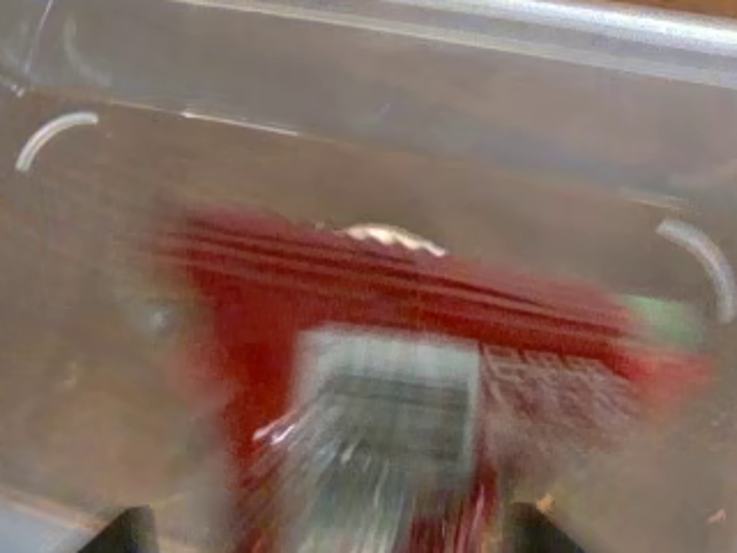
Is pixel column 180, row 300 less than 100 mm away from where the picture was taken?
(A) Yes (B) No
B
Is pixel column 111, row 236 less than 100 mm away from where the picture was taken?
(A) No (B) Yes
A
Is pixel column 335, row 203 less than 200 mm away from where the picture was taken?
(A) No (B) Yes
A
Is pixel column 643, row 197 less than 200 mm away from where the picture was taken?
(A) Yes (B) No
B
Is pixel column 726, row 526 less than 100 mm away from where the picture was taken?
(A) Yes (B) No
B
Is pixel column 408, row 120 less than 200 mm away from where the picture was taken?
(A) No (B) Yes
A
